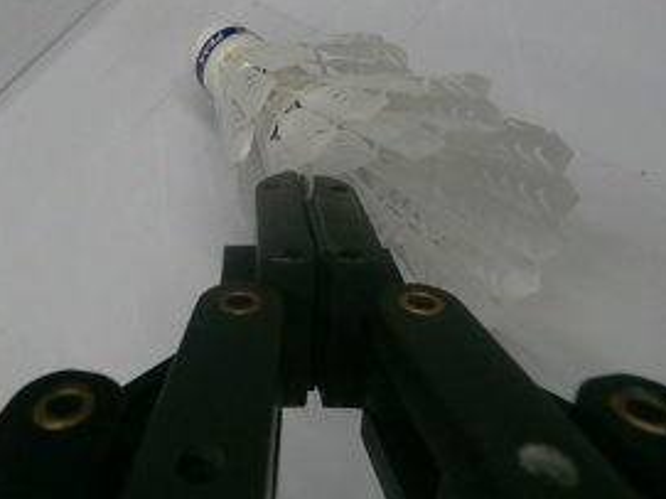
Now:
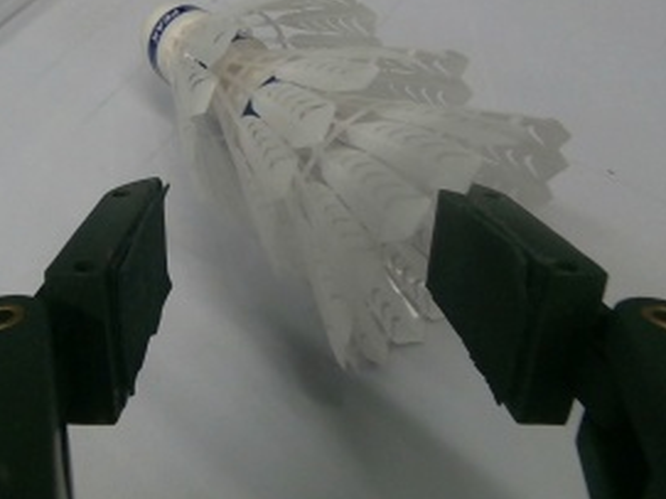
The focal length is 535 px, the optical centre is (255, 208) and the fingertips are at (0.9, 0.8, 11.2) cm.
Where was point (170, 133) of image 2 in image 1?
[212, 141]
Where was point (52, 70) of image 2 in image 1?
[108, 78]
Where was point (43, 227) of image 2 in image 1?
[104, 227]
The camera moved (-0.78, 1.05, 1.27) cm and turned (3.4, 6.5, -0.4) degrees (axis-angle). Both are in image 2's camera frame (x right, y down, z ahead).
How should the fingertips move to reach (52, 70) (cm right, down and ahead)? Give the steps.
Match in image 1: (108, 78)
Lens distortion: small
Without the rotation = (108, 78) rotated by (-3.4, -6.5, 0.4) degrees = (44, 106)
Disparity in y = 106 − 70 = 36 px
Pixels from centre = 106 − 208 = -102 px
Depth = (focal length × move down − pixels from centre × move ahead) ÷ disparity = (535 × 1.05 − (-102) × 1.27) ÷ 36 = (561.75 − (-129.54)) ÷ 36 = 691.29 ÷ 36 = 19.2 cm
Right of the camera = (x − centre x) × depth ÷ focal length = (52 − 255) × 19.2 ÷ 535 = -7.3 cm
Down from the camera = (y − centre y) × depth ÷ focal length = (70 − 208) × 19.2 ÷ 535 = -5.0 cm
From the fingertips = (right, down, depth) − fingertips = (-7.3, -5.0, 19.2) − (0.9, 0.8, 11.2) = (-8.2, -5.8, 8.0) cm
If I closed now, would that point be between the fingertips? no
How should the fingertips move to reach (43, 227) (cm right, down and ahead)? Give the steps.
Match in image 1: (104, 227)
Lens distortion: small
Without the rotation = (104, 227) rotated by (-3.4, -6.5, 0.4) degrees = (35, 259)
Disparity in y = 259 − 227 = 32 px
Pixels from centre = 259 − 208 = 51 px
Depth = (focal length × move down − pixels from centre × move ahead) ÷ disparity = (535 × 1.05 − 51 × 1.27) ÷ 32 = (561.75 − 64.77) ÷ 32 = 496.98 ÷ 32 = 15.5 cm
Right of the camera = (x − centre x) × depth ÷ focal length = (43 − 255) × 15.5 ÷ 535 = -6.1 cm
Down from the camera = (y − centre y) × depth ÷ focal length = (227 − 208) × 15.5 ÷ 535 = 0.6 cm
From the fingertips = (right, down, depth) − fingertips = (-6.1, 0.6, 15.5) − (0.9, 0.8, 11.2) = (-7.0, -0.2, 4.3) cm
If I closed now, would that point be between the fingertips? no
